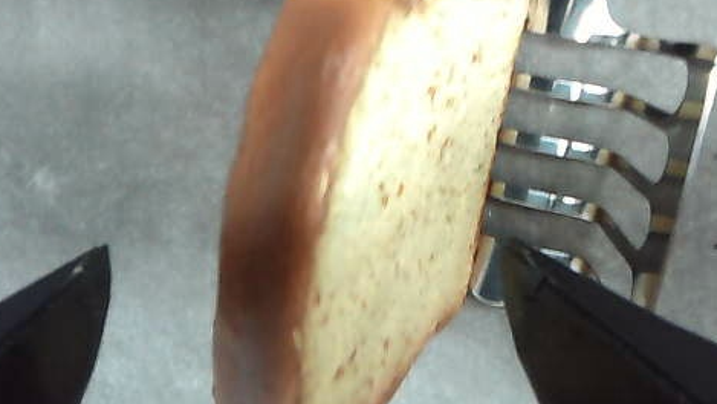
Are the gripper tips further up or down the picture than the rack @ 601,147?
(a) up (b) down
(b)
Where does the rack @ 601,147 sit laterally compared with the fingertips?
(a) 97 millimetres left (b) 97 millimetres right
(b)
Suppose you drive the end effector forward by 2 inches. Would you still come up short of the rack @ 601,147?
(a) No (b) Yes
(b)
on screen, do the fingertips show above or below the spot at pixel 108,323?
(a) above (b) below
(a)
